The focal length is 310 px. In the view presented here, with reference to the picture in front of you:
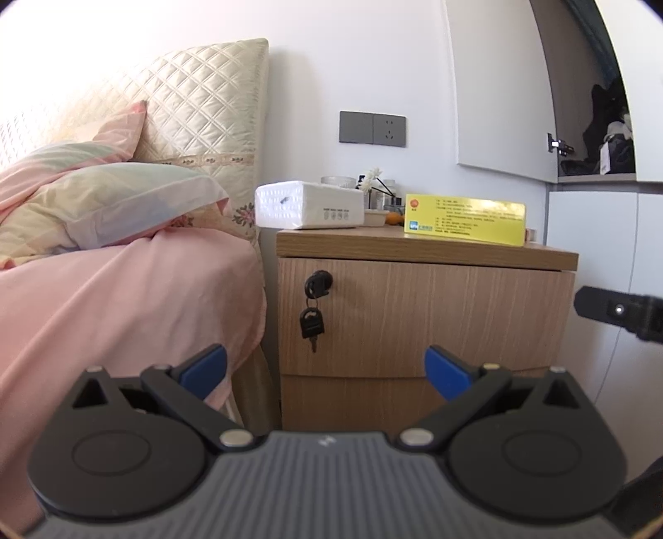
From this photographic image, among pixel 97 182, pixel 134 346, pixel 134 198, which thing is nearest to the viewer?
pixel 134 346

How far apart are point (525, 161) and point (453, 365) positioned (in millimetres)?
848

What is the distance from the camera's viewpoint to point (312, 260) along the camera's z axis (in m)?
0.322

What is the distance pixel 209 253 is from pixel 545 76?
103.6cm

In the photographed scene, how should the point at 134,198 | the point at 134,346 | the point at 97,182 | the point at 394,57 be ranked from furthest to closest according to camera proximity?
the point at 394,57, the point at 134,198, the point at 97,182, the point at 134,346

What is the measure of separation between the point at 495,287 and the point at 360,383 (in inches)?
7.80

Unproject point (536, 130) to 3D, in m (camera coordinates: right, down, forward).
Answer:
(0.598, -0.418, 0.662)

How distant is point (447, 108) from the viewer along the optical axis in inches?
26.99

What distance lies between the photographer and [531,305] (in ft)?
1.079

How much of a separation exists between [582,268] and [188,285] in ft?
2.766

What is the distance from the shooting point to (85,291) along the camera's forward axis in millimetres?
170

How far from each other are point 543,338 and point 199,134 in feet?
2.391

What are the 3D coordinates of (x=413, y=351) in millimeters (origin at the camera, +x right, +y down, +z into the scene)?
(99, 89, 343)

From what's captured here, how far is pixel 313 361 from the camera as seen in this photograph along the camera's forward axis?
1.131 ft

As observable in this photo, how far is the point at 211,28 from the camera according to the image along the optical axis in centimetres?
62.3

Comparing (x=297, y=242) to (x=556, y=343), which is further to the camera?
(x=556, y=343)

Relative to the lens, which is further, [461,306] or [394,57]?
[394,57]

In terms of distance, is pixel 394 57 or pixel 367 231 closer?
pixel 367 231

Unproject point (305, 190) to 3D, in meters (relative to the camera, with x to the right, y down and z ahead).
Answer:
(-0.027, -0.098, 0.343)

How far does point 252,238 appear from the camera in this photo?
0.643m

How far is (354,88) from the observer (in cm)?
67.9

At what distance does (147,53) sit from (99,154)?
1.758ft

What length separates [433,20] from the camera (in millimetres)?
620
